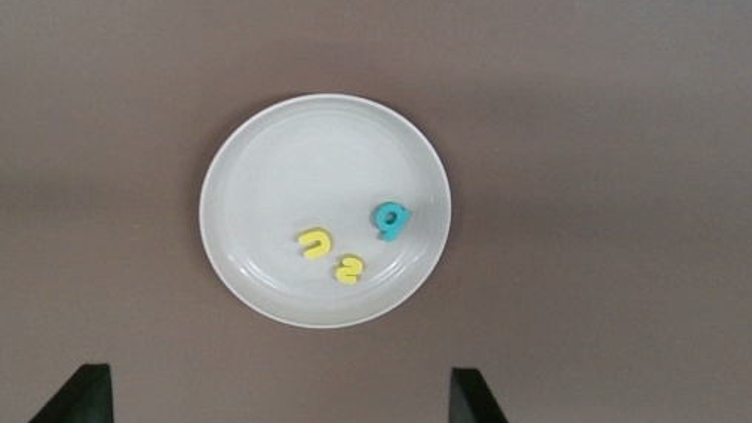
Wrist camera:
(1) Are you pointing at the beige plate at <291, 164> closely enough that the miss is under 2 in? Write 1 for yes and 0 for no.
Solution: 1
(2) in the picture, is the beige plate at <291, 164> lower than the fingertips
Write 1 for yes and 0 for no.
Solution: 0.
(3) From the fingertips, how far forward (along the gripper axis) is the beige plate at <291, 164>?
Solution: 299 mm more.
